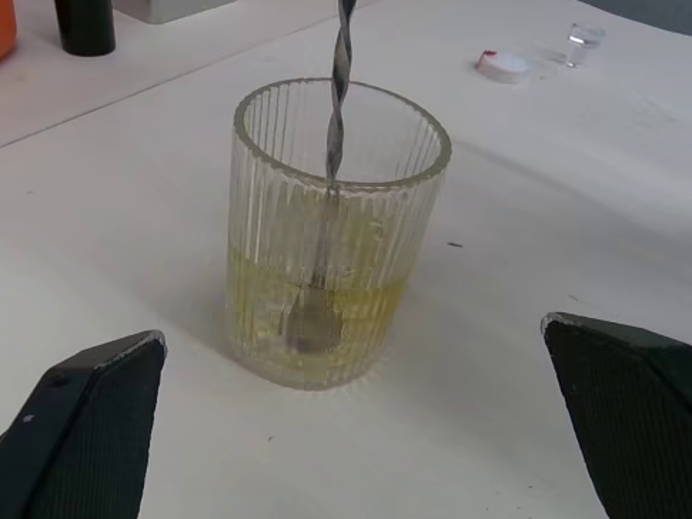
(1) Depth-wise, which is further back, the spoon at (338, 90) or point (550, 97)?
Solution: point (550, 97)
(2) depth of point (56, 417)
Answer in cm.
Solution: 6.4 cm
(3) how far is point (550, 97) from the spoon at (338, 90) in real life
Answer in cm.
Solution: 31.5 cm
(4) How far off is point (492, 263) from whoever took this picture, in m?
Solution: 0.292 m
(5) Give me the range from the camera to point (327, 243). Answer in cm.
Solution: 17.7 cm
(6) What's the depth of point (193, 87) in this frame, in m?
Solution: 0.386 m
